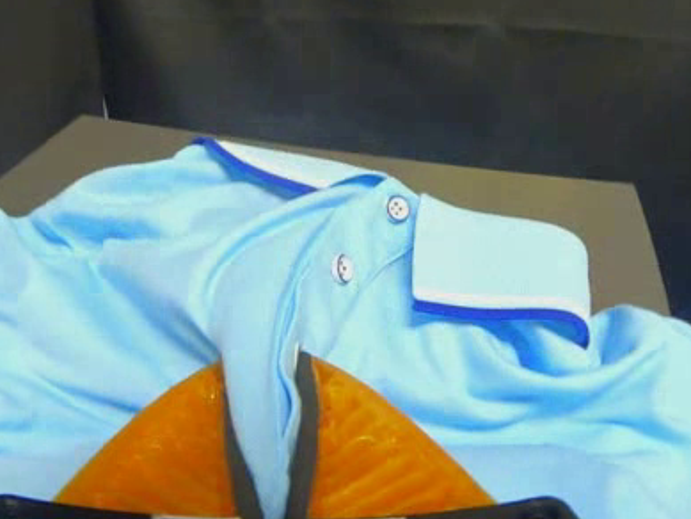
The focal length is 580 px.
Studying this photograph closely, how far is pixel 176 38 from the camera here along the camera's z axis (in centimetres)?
73.1

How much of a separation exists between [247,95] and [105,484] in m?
0.790

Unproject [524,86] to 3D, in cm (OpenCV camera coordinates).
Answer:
(26.1, -27.0, 76.6)

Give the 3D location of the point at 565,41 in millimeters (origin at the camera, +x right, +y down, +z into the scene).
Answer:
(314, -326, 711)

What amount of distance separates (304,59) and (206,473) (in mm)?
771

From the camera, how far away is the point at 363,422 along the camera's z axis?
12.6 centimetres

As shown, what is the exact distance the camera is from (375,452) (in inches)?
4.51

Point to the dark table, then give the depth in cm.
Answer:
(135, 144), 35.6 cm

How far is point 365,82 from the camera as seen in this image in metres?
0.800

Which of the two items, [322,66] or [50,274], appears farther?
[322,66]

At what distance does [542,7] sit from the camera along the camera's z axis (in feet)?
2.257

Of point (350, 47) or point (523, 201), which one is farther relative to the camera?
point (350, 47)

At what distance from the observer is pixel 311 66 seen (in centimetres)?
78.5

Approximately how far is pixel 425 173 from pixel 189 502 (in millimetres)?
282

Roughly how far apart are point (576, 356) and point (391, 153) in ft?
2.329

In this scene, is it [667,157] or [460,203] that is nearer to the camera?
[460,203]

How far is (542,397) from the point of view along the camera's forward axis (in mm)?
188

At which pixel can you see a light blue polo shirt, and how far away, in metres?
[27, 338], 0.201 metres

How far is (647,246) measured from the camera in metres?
0.286
